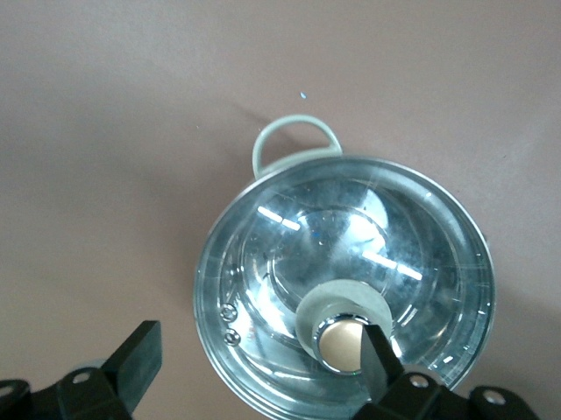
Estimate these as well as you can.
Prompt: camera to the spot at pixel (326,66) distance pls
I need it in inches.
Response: 14.4 inches

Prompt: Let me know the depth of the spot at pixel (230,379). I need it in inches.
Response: 11.5 inches

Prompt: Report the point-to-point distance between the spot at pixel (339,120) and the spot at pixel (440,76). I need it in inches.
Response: 4.6 inches

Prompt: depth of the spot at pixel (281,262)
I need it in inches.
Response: 14.7 inches

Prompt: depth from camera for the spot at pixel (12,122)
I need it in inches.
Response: 15.4 inches

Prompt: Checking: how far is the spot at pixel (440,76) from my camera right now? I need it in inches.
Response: 14.2 inches

